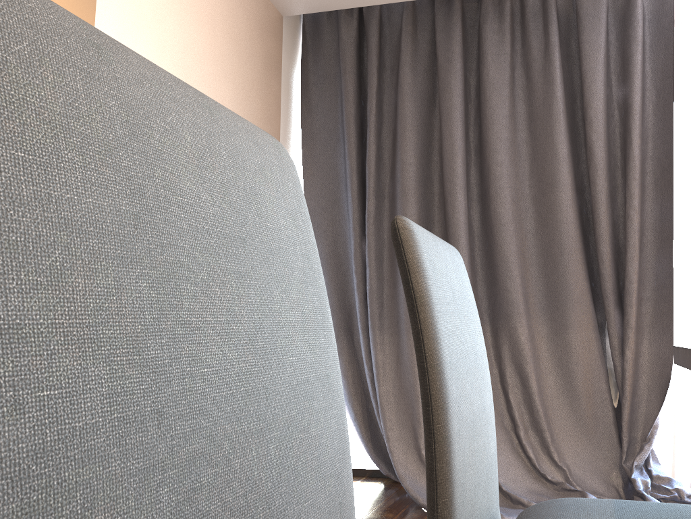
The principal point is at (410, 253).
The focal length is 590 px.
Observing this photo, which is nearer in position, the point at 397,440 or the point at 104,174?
the point at 104,174

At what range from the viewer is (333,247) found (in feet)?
11.0

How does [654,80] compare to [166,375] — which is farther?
[654,80]

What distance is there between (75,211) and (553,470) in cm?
290

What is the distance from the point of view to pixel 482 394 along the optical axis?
1.02 m

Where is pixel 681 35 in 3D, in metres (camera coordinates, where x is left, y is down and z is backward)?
(-1.48, -1.19, -3.25)

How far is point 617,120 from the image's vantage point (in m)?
3.11

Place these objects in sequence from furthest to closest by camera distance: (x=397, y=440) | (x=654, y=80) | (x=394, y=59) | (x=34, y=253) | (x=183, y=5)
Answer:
(x=394, y=59), (x=654, y=80), (x=397, y=440), (x=183, y=5), (x=34, y=253)

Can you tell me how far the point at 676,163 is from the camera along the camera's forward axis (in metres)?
3.13

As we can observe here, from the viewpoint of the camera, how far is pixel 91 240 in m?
0.27

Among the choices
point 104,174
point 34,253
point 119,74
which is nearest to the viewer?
point 34,253

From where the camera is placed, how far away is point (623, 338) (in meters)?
2.92

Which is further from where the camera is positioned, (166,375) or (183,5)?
(183,5)

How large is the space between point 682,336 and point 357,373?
170 centimetres

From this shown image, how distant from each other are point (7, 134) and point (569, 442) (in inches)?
118

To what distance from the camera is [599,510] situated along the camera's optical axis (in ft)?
3.32

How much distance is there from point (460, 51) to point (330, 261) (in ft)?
4.41

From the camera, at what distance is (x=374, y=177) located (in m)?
3.23

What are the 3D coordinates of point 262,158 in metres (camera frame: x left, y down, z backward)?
(0.11, -0.07, -0.46)

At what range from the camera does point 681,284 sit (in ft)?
10.0

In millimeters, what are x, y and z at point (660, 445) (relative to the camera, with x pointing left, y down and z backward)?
(-1242, 953, -2948)

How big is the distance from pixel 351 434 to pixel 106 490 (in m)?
3.29

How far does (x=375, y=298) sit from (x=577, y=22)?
5.90 feet
